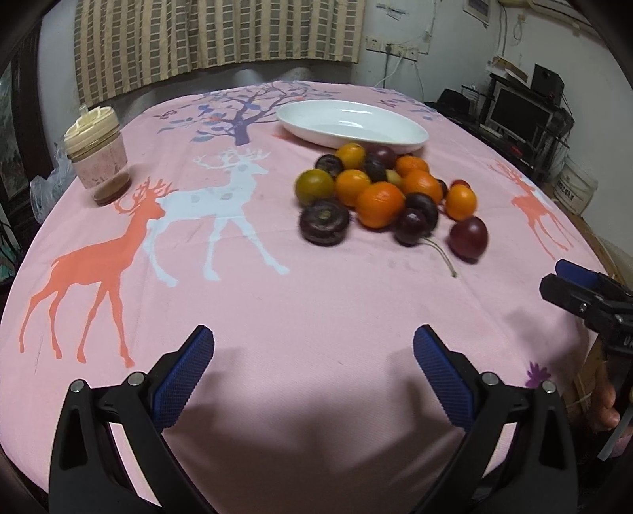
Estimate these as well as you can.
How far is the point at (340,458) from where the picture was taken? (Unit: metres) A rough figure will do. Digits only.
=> 0.09
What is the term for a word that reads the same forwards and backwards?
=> Such a word is called a palindrome.
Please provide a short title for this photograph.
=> Robot Gripper Facing a Tabletop
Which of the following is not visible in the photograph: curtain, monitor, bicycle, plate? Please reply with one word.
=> Bicycle
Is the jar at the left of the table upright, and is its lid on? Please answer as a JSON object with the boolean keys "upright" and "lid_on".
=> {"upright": true, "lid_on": true}
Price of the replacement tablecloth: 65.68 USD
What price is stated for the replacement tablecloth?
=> The stated price of the replacement tablecloth is 65.68 USD.
